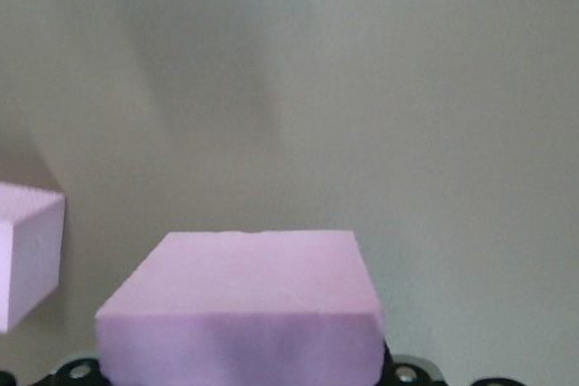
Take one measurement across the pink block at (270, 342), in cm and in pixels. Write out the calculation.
Actual size ≈ 6.5 cm
Opposite edges: (99, 342), (383, 342)
Size in the image = 383 − 99 = 284 px
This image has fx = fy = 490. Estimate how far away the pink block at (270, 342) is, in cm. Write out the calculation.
Depth = focal length × actual size ÷ size in the image = 490 × 6.5 ÷ 284 = 11.2 cm
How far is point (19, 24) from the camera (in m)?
0.289
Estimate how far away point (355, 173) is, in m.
0.303
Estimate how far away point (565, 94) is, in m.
0.293
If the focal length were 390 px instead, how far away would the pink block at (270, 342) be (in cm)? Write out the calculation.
Depth = focal length × actual size ÷ size in the image = 390 × 6.5 ÷ 284 = 8.9 cm
